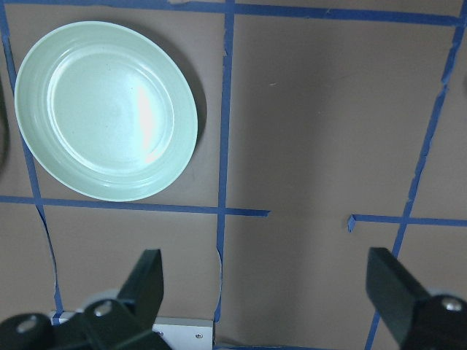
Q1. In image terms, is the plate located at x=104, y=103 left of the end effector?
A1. Yes.

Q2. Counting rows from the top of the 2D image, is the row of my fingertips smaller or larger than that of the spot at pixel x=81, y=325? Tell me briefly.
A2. The row number is smaller for the fingertips.

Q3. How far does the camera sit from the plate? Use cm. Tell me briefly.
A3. 38.2 cm or so.

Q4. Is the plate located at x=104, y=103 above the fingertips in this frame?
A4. Yes.

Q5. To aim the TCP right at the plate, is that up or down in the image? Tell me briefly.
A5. Needs to go up.

